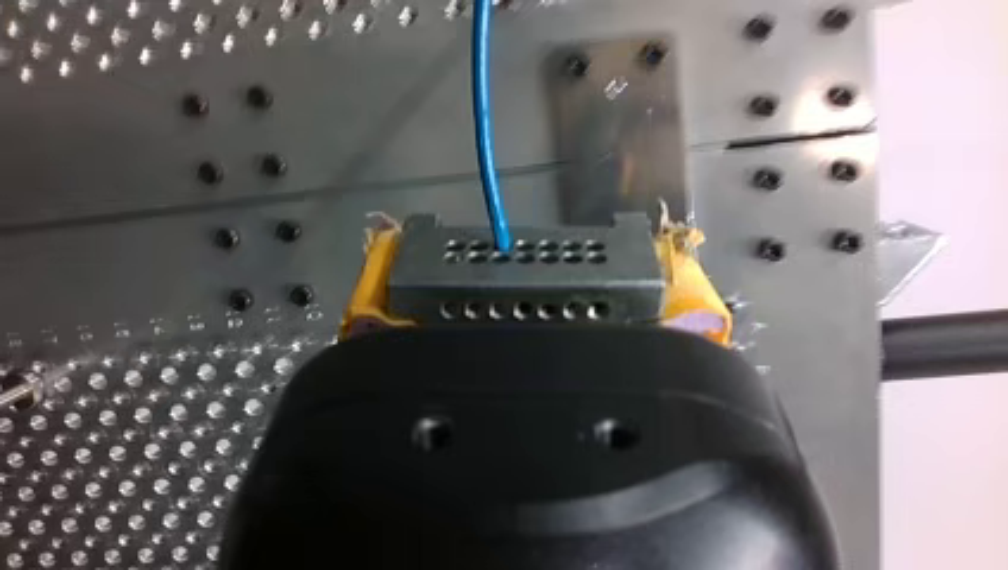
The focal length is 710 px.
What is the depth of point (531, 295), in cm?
11.8
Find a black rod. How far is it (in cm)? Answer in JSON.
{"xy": [942, 345], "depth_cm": 33.4}
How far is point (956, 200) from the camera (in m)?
0.319
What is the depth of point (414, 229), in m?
0.133
